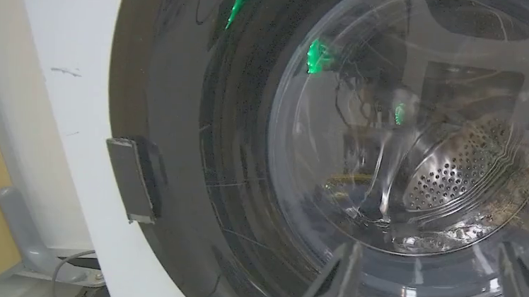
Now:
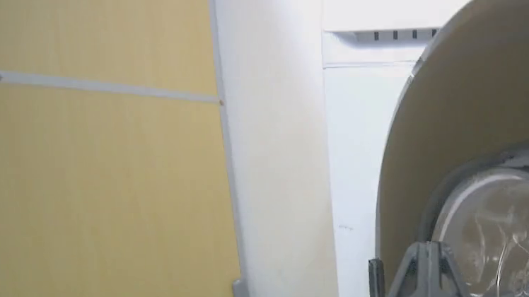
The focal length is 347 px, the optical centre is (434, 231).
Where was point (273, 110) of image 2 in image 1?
out of view
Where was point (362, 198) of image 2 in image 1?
[92, 16]
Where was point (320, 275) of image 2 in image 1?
hidden
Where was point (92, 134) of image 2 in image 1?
out of view
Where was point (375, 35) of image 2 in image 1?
out of view
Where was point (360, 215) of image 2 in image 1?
[91, 50]
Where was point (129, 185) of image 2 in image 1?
out of view
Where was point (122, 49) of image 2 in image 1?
out of view
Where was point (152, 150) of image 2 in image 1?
out of view
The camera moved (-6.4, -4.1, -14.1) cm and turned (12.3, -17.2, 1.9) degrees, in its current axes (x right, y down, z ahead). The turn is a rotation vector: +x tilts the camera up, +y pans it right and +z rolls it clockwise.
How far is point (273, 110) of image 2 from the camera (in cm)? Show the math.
In image 1: out of view, so can't triangulate
Estimated depth ≈ 94.2 cm
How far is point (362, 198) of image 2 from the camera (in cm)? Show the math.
In image 1: (92, 16)
Lens distortion: too large to triangulate
Estimated depth ≈ 44.4 cm
